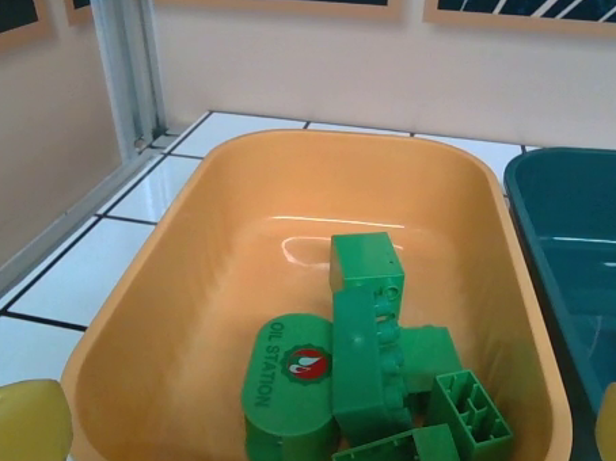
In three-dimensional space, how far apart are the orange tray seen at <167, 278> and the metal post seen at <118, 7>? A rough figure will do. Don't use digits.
Thirty-two centimetres
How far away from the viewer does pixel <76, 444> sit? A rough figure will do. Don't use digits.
Sixteen centimetres
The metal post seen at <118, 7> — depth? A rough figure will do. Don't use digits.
Forty-seven centimetres
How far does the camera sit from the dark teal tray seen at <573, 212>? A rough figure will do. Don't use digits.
Thirty-three centimetres
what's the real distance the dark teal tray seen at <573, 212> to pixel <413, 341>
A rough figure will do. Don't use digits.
Sixteen centimetres
